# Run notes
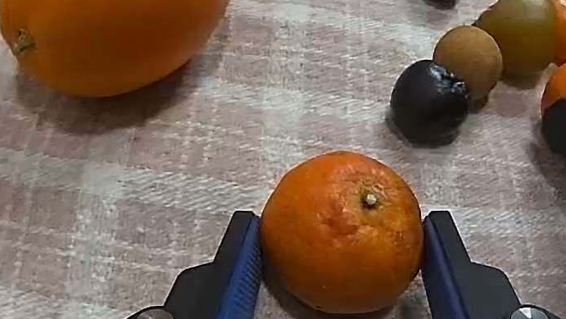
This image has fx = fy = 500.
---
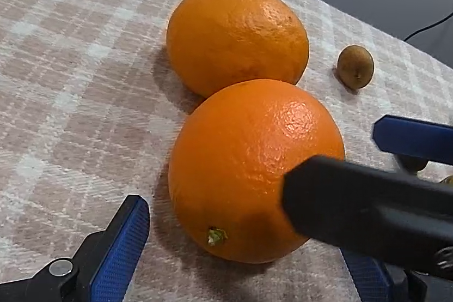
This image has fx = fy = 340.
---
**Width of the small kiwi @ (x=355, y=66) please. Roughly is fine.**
1 in

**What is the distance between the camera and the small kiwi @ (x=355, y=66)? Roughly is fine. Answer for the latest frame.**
9 in

